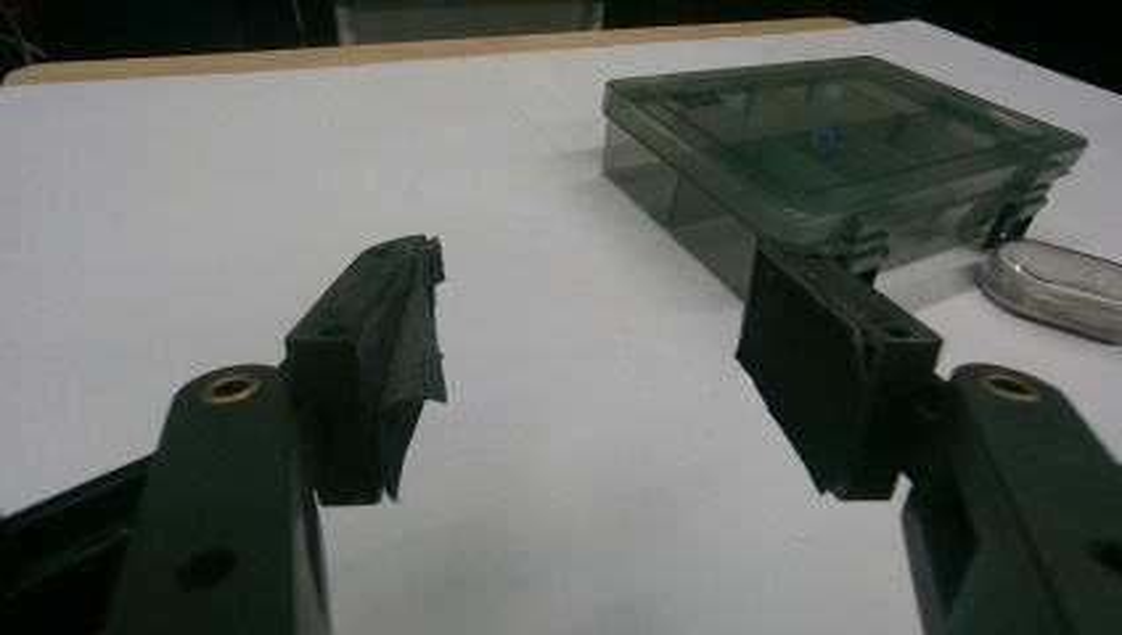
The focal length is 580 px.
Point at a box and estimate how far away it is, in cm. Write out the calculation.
Location: (840, 157)
Opposite edges: (625, 192), (1080, 150)
Size in the image = √((1080 − 625)² + (192 − 150)²) = 457 px
Real size ≈ 21.6 cm
Distance from the camera = focal length × real size ÷ size in the image = 580 × 21.6 ÷ 457 = 27.4 cm
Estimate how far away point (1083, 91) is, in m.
0.518
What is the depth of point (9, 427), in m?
0.160
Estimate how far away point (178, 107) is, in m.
0.317
